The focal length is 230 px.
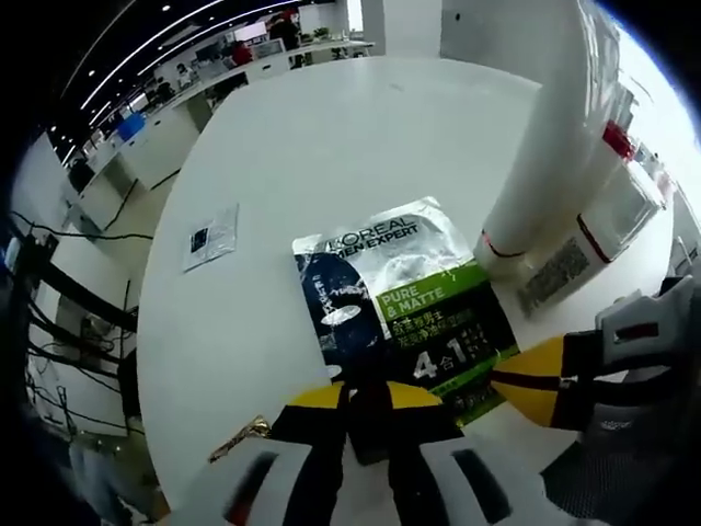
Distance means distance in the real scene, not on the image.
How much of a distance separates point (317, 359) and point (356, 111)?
0.341 m

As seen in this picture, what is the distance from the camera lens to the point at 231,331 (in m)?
0.144

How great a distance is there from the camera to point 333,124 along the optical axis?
0.269 m

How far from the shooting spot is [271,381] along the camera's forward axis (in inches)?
4.99

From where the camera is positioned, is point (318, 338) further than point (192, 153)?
No

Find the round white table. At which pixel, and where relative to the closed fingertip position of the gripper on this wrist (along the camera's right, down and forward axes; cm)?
(329, 143), offset (-3.6, -21.0, 11.8)

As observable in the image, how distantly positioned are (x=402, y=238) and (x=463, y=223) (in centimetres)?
5.7

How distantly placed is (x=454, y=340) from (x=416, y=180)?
0.146 meters

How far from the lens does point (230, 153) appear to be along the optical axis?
267 millimetres

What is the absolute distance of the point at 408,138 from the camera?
23.7 cm

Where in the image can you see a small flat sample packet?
(210, 233)

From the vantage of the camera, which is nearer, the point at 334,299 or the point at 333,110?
the point at 334,299

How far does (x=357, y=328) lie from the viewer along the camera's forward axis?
137 millimetres

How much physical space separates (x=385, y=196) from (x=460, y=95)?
37.9 centimetres

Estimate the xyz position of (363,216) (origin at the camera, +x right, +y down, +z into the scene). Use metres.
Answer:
(0.002, -0.048, 0.181)

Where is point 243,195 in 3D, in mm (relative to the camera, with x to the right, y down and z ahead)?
(-124, -85, 211)

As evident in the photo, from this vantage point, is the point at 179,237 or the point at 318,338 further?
the point at 179,237

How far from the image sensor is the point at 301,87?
0.407 m

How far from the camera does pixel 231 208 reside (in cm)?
20.4
